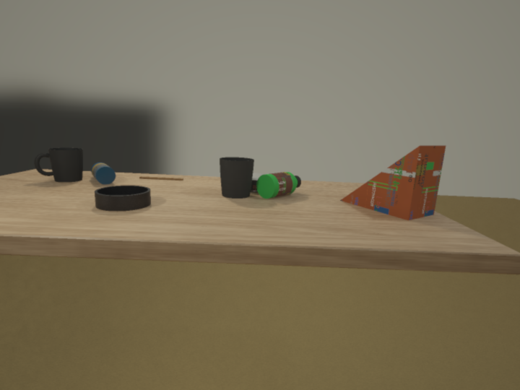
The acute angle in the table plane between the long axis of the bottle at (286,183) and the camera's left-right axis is 46°.
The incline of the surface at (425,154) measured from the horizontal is 90°.
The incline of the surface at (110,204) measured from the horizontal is 90°.
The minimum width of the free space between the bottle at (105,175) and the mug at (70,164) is 0.02 m.
